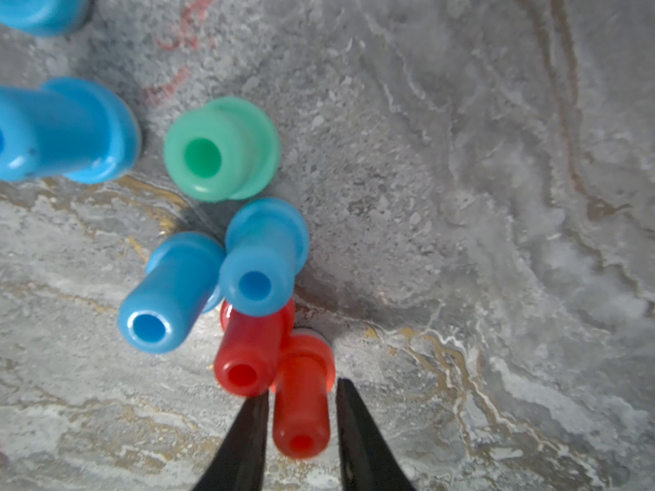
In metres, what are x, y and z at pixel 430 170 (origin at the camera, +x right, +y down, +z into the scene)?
(0.034, -0.024, 0.095)

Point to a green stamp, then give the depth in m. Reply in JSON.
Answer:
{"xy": [222, 148], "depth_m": 0.054}

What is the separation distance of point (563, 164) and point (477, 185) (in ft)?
0.094

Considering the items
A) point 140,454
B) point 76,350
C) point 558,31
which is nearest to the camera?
point 558,31

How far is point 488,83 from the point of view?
88 millimetres

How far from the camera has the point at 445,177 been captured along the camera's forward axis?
0.316ft

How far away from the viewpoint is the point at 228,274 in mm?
62

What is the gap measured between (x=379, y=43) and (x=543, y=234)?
85 millimetres

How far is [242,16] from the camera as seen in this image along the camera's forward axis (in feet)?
0.246

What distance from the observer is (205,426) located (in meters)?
0.126

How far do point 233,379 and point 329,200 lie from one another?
5.9 cm

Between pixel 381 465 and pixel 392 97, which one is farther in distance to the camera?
pixel 392 97

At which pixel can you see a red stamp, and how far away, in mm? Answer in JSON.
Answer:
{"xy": [301, 399], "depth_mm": 84}

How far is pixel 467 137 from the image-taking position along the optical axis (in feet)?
0.304

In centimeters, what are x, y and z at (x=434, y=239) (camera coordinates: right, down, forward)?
(3.8, -0.2, 10.4)

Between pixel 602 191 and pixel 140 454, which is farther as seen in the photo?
pixel 140 454

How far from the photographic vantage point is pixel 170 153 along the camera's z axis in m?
0.054

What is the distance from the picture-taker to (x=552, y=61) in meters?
0.088

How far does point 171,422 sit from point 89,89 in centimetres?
12.9
